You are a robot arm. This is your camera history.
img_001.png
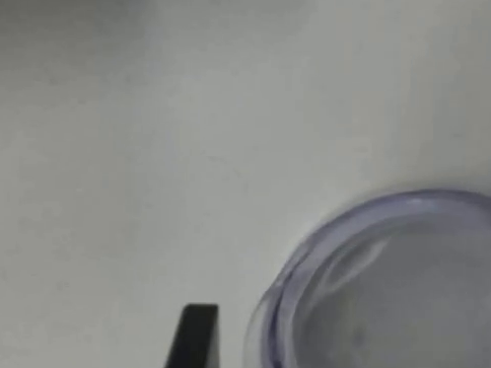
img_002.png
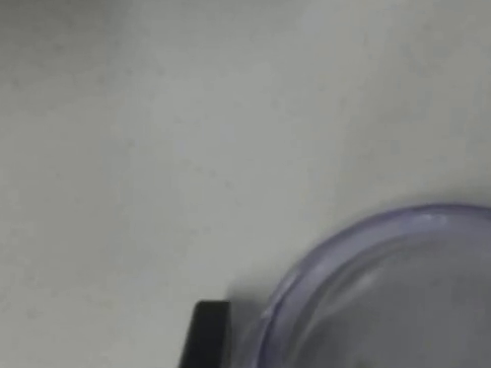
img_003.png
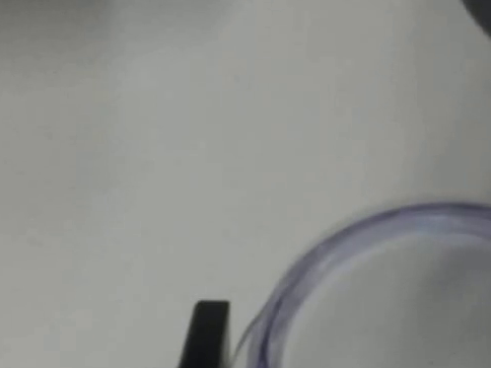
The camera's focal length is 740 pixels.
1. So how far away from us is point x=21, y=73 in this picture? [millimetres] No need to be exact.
Approximately 236 millimeters.
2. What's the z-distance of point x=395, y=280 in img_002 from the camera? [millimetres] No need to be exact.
Approximately 156 millimeters.
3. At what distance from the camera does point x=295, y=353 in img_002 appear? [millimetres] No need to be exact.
Approximately 160 millimeters.
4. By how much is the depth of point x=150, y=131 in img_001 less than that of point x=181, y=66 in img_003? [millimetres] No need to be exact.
60 millimeters.
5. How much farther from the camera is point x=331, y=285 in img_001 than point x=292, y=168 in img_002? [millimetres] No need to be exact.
30 millimeters.
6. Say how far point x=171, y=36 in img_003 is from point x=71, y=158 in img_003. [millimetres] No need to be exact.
Approximately 51 millimeters.
